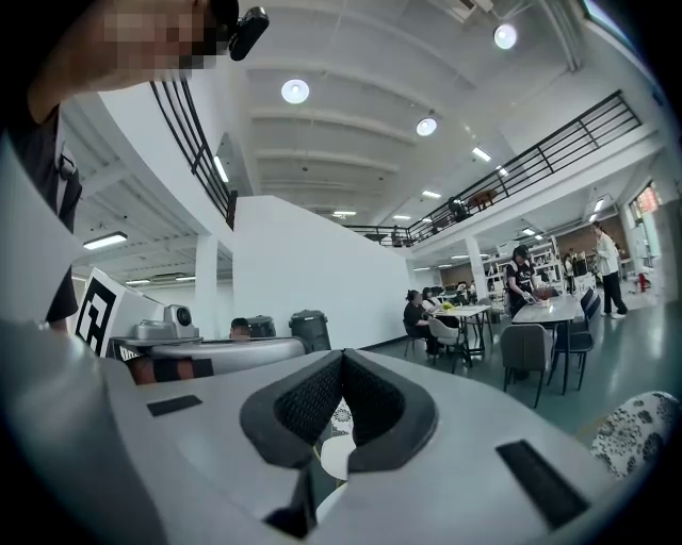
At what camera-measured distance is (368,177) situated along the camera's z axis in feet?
20.189

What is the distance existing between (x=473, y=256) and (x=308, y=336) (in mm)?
4514

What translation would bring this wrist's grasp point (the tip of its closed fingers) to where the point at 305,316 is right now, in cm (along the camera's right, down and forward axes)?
(-54.2, 62.2, 220.5)

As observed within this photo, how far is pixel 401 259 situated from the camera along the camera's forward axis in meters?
3.931

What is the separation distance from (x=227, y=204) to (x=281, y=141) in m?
3.025

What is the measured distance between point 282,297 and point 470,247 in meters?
4.853

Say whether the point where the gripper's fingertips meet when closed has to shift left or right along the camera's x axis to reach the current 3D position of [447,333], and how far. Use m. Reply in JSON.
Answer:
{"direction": "right", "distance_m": 1.344}

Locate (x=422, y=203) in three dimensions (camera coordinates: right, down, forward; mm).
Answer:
(4264, -3598, 7648)

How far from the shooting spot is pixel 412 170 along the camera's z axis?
5.395 meters

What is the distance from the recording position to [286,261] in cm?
302.3

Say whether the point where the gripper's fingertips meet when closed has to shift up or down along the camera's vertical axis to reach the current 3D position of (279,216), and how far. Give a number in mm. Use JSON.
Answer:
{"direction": "up", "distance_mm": 1202}

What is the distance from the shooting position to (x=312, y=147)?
4551 mm

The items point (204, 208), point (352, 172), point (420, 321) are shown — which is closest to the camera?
point (204, 208)

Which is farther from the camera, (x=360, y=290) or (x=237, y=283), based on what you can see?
(x=360, y=290)

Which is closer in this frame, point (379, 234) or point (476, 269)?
point (476, 269)

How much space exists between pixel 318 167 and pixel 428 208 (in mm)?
6381

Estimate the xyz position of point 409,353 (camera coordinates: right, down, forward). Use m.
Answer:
(1.260, 1.542, 2.678)

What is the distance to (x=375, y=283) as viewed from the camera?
357.9 centimetres

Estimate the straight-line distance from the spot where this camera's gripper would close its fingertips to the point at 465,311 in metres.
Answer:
2.768

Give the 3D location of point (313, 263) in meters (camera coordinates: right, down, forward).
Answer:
(-0.568, -0.161, 3.184)

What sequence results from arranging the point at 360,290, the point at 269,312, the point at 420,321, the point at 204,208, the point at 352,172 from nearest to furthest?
1. the point at 204,208
2. the point at 420,321
3. the point at 269,312
4. the point at 360,290
5. the point at 352,172

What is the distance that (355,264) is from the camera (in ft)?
11.423

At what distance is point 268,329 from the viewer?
2132 millimetres

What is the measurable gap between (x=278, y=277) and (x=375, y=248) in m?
2.243

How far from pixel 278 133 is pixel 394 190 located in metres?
5.152

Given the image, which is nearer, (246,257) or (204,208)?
(204,208)

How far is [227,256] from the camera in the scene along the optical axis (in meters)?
2.831
